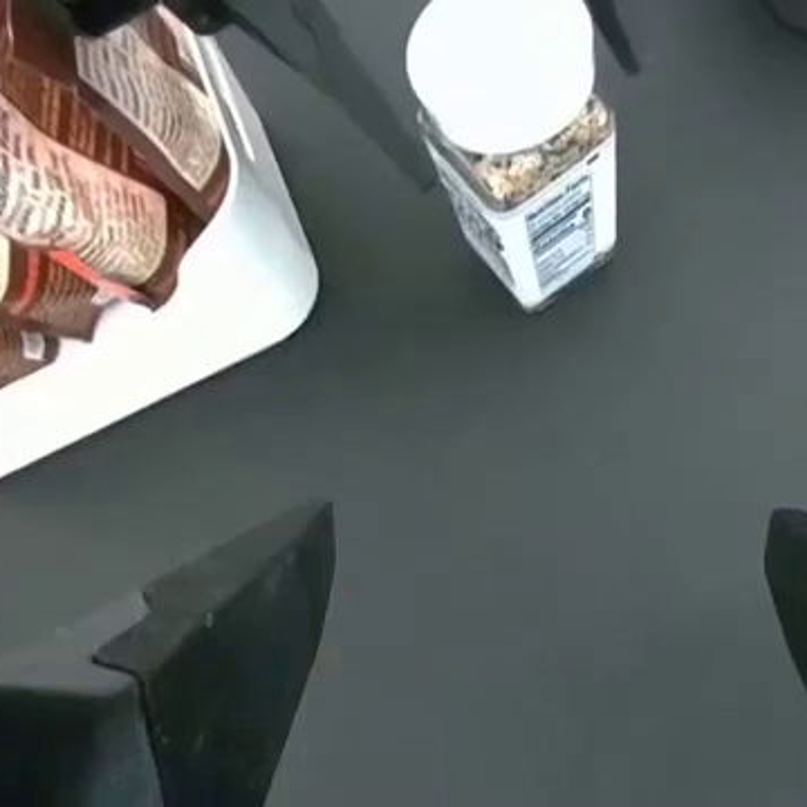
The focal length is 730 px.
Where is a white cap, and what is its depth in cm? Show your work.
Location: (498, 52)
Opposite edges: (409, 77), (592, 77)
Apparent span = 592 − 409 = 183 px
Actual span ≈ 4.3 cm
Distance from the camera = focal length × actual span ÷ apparent span = 730 × 4.3 ÷ 183 = 17.2 cm
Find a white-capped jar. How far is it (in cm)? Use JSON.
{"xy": [518, 124], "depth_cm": 16.7}
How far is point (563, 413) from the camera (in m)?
0.26
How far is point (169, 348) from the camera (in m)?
0.25
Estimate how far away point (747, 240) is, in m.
0.26
